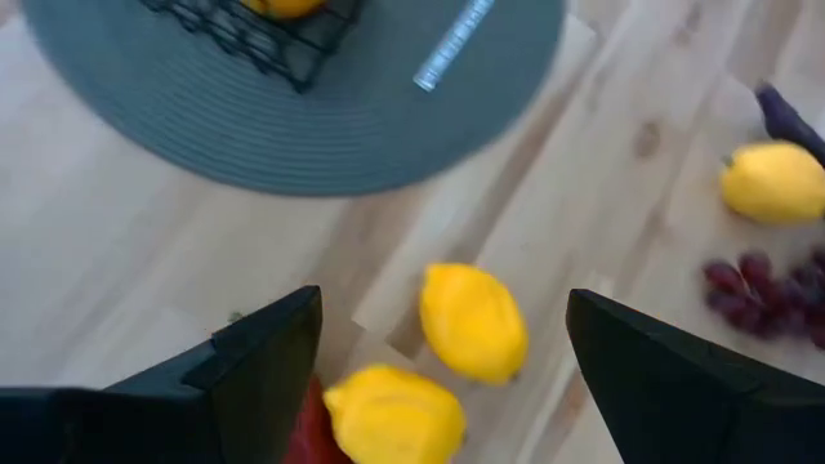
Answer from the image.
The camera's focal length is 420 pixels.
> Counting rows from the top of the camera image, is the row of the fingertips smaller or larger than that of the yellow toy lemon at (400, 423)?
smaller
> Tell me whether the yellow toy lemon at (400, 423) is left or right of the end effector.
left
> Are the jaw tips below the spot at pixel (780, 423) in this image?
no
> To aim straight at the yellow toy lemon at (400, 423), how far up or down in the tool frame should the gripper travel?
91 mm down
